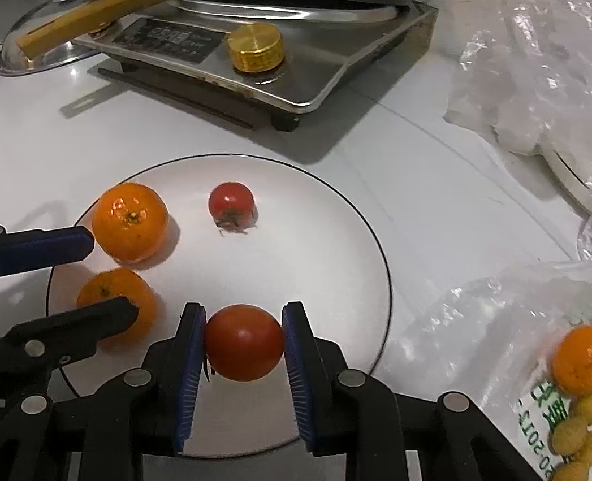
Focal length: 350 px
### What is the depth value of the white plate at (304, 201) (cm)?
21.3 cm

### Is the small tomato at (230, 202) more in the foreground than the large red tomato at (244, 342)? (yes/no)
No

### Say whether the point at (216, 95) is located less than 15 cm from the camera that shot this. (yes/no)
No

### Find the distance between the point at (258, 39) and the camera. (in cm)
20.5 cm

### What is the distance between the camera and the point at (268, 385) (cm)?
15.6 cm

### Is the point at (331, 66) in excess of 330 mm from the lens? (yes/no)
No

